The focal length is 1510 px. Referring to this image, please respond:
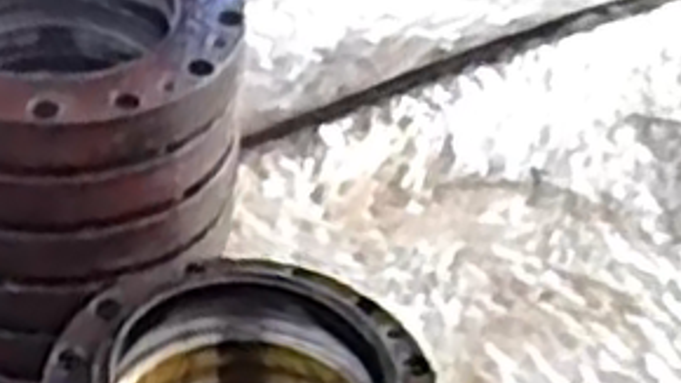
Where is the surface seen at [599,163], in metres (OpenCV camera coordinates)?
(0.255, -0.027, 1.489)

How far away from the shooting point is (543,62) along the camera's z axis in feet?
5.203

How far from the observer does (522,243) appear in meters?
1.405

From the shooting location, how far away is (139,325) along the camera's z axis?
0.762 metres

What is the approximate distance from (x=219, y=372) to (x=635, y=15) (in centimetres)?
99.3

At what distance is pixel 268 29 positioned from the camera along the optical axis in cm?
163.8

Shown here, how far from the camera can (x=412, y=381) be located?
2.497 ft

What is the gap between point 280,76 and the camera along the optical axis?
1.567 metres

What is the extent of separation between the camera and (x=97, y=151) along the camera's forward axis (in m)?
0.733

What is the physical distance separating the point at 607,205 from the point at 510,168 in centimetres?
9.9

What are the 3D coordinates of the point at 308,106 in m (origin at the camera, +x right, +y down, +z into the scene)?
(-0.032, -0.084, 1.512)

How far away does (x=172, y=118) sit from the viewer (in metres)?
0.753

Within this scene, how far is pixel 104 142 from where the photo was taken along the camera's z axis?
731 mm

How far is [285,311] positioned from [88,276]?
0.353 ft

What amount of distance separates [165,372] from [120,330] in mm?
49

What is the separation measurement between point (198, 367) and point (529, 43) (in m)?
0.908

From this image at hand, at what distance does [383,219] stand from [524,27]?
361 mm

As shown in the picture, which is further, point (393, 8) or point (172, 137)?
point (393, 8)

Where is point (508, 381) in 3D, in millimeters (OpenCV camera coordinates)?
(142, 161, 1270)

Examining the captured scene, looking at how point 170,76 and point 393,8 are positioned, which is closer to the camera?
point 170,76
